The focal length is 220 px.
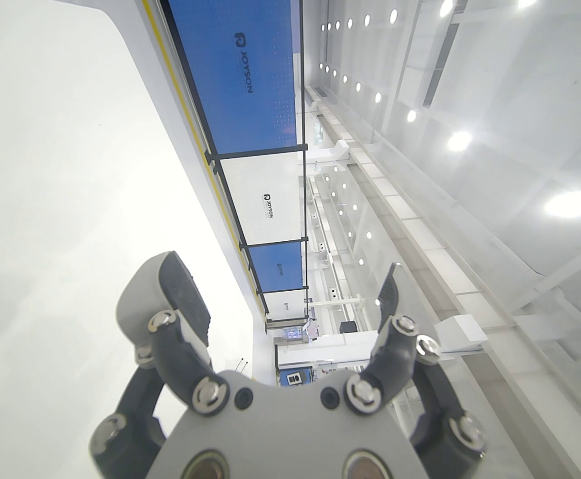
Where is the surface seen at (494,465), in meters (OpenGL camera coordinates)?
(2.634, -2.704, -2.277)

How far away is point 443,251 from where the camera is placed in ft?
10.641

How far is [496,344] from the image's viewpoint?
2381 mm

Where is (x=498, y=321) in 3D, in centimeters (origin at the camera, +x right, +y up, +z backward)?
(269.2, -89.0, -251.5)

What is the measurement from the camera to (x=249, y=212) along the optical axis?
7.500 feet

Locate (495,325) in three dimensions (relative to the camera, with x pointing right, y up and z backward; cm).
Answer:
(263.5, -93.9, -249.6)

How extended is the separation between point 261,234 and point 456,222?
9.242 feet

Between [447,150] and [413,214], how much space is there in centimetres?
117.1

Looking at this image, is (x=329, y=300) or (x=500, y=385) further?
(x=329, y=300)

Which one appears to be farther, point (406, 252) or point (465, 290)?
point (406, 252)

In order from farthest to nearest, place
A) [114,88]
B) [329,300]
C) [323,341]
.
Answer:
[329,300] → [323,341] → [114,88]

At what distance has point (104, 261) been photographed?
0.757ft

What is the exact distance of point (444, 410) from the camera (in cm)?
6.6

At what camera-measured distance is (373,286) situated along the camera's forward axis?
16.180ft

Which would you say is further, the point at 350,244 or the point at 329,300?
the point at 350,244

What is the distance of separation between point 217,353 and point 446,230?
3.772 m

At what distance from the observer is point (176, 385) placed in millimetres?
66

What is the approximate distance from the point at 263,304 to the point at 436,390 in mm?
3390

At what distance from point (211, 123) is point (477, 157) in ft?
10.096

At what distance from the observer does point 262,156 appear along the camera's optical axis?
188.2 centimetres

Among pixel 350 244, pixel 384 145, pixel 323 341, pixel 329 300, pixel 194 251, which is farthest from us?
pixel 350 244

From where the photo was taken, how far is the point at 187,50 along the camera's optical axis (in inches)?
55.77

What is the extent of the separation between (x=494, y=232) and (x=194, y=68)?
3544 mm
